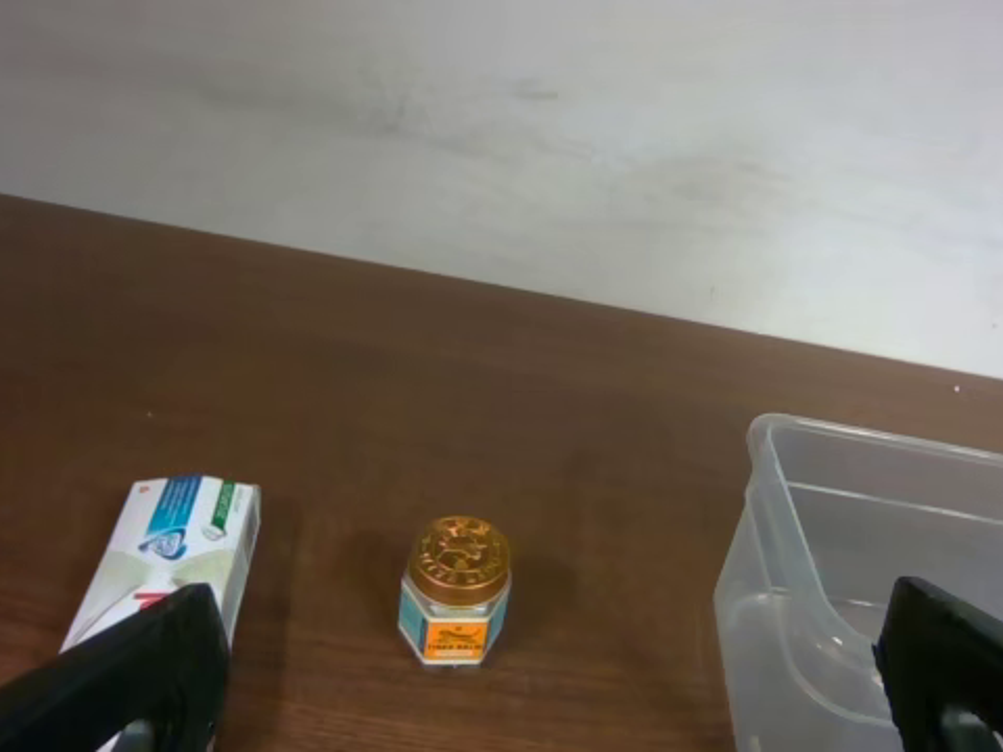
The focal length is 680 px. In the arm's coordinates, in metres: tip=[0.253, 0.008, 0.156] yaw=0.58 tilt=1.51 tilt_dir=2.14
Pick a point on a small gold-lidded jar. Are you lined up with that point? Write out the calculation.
Small gold-lidded jar: pixel (458, 573)
Spot straight below the gripper: below the image
Gap right in the image ≈ -0.016 m
Gap up in the image ≈ 0.119 m
Image right, in the arm's axes = (cos(yaw), sin(yaw)) = (cos(0.58), sin(0.58)) = (0.836, 0.548)
Image up, in the arm's axes = (-sin(yaw), cos(yaw)) = (-0.548, 0.836)
Move = gap right · image right + gap up · image up = -0.016 · (0.836, 0.548) + 0.119 · (-0.548, 0.836) = (-0.079, 0.091) m
Target = tip + move = (0.253, 0.008) + (-0.079, 0.091) = (0.174, 0.099) m
Distance to move = √((-0.079)² + 0.091²) = 0.121 m
Lined up (within 0.02 m)? 0.121 ≥ 0.02, so no
